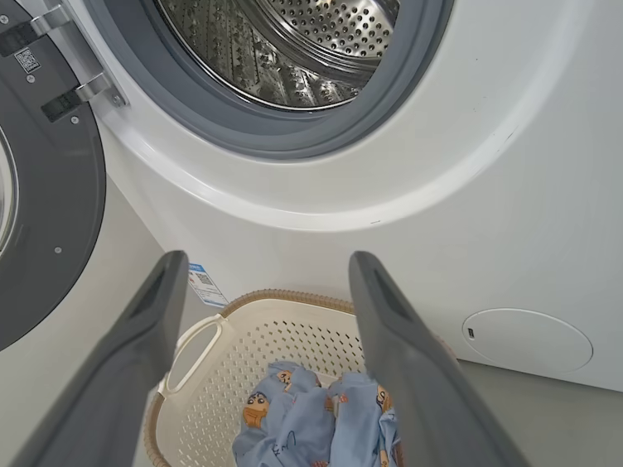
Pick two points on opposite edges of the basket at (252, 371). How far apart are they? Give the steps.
True size ~ 22.5 cm
Edge pixels: (153, 464), (331, 299)
Apparent size = sqrt((331 - 153)**2 + (464 - 299)**2) = 243 px
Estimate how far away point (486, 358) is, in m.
0.393
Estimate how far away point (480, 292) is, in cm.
33.8
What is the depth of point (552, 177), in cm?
24.3
